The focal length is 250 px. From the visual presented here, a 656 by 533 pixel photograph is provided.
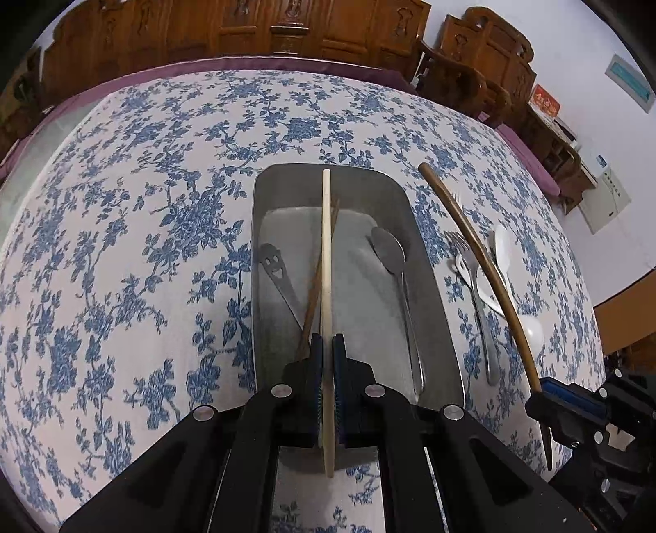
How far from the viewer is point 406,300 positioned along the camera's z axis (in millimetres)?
206

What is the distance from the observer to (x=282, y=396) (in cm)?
7.7

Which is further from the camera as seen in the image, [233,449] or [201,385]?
[201,385]

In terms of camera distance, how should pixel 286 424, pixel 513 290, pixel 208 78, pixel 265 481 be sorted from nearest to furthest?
pixel 265 481
pixel 286 424
pixel 513 290
pixel 208 78

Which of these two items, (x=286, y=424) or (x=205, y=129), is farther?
(x=205, y=129)

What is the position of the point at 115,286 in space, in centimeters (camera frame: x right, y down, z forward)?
(-18.5, 0.6, 16.2)

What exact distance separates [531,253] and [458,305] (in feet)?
0.72

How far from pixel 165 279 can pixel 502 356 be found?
33.2 cm

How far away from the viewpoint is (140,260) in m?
0.18

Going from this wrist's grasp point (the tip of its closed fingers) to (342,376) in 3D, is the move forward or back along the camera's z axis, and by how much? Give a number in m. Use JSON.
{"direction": "back", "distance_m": 0.043}

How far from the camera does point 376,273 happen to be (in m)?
0.22

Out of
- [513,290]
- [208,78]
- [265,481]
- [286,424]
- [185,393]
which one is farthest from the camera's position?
[208,78]

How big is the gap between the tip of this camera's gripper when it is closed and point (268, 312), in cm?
7.0

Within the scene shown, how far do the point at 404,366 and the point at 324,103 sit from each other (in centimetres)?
40.4

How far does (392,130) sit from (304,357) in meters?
0.36

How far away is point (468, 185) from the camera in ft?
1.08

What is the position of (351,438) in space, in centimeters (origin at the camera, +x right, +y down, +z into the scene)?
(0.7, 4.7, 6.4)

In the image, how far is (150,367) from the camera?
5.76 inches

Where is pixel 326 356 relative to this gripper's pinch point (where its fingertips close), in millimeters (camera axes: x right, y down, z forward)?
(0, 3, -10)

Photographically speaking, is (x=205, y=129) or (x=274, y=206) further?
(x=205, y=129)

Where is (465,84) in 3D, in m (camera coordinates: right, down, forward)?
(0.450, -0.633, 0.542)

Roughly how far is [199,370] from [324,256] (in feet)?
0.39

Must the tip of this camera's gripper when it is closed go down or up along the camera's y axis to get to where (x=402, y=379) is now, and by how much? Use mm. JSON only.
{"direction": "down", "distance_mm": 45}

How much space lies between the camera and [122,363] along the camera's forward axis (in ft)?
0.46

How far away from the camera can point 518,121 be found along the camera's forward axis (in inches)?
38.31

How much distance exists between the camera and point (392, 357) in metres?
0.19

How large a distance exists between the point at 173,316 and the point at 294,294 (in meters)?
0.10
